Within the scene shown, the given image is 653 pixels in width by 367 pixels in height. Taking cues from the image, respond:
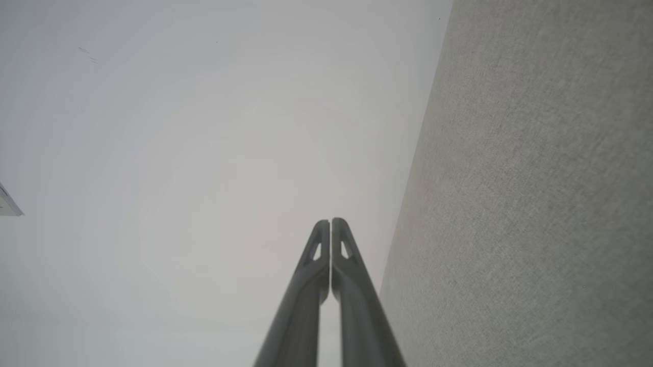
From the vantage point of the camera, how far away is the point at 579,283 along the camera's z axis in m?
0.13

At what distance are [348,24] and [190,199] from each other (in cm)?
46.3

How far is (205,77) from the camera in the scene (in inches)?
16.85

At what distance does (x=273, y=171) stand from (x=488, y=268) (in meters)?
0.41

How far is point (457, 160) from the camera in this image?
9.90 inches

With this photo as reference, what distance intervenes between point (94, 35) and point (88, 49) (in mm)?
27

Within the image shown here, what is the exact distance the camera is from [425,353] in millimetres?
311

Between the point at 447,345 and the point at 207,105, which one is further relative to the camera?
the point at 207,105

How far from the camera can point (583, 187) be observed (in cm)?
12.6

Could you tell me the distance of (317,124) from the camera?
481 millimetres

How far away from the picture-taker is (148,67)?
416 mm

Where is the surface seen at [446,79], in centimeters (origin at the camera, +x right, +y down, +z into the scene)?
(14.2, -12.3, 29.7)

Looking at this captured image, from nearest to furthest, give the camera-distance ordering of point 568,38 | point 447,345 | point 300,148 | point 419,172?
point 568,38, point 447,345, point 419,172, point 300,148

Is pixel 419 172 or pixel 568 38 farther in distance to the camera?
pixel 419 172

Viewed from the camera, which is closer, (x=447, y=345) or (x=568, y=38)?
(x=568, y=38)

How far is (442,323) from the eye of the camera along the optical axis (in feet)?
0.89

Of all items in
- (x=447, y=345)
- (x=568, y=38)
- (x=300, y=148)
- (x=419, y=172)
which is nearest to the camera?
(x=568, y=38)

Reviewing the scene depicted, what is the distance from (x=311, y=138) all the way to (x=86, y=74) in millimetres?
411

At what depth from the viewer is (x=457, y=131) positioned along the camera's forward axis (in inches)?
10.15

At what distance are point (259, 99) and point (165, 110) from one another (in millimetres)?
172

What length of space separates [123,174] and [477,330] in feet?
2.08

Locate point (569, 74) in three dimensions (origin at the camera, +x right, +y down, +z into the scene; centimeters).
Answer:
(13.5, -6.1, 13.4)

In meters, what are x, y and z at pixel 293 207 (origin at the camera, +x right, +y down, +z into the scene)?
(-0.073, 0.055, 0.561)
